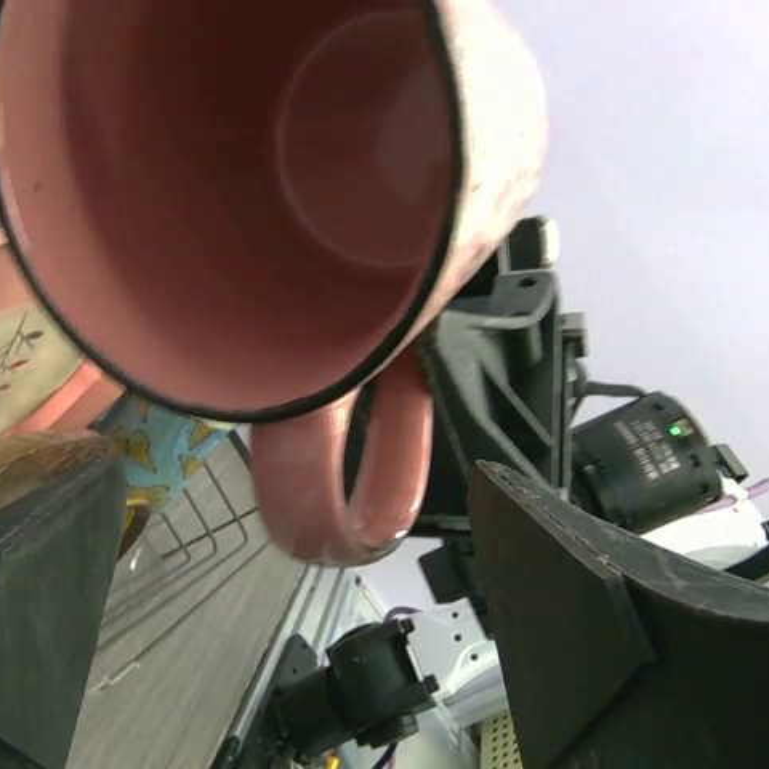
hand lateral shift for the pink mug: left: 7 mm
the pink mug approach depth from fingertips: 68 mm
